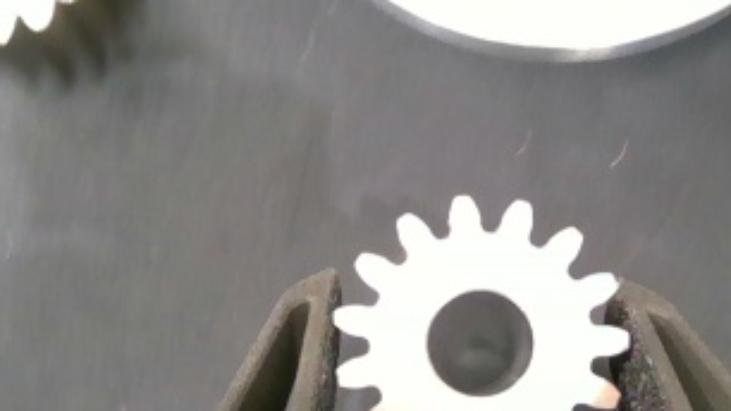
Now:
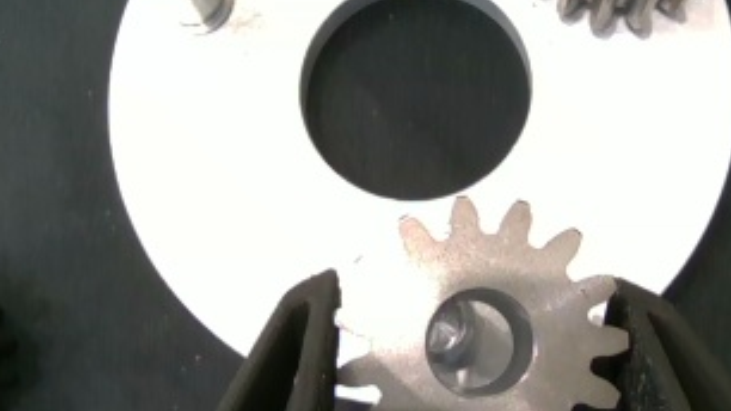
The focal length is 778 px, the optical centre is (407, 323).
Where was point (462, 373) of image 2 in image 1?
moved
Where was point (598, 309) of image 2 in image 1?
on the gripper
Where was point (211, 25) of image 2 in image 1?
out of view
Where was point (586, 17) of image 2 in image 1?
out of view
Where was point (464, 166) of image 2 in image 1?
out of view
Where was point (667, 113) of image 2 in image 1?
out of view
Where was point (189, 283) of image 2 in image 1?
out of view
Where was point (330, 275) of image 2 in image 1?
on the gripper
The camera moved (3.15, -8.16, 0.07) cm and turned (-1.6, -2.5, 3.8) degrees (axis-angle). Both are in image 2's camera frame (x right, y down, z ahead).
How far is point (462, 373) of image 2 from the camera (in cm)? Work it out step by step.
Same point in image 1: it moved, so can't triangulate
Depth ~ 11.2 cm
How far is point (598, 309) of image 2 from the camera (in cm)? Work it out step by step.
Same point in image 1: it moves with the camera, so can't triangulate
Depth ~ 11.8 cm
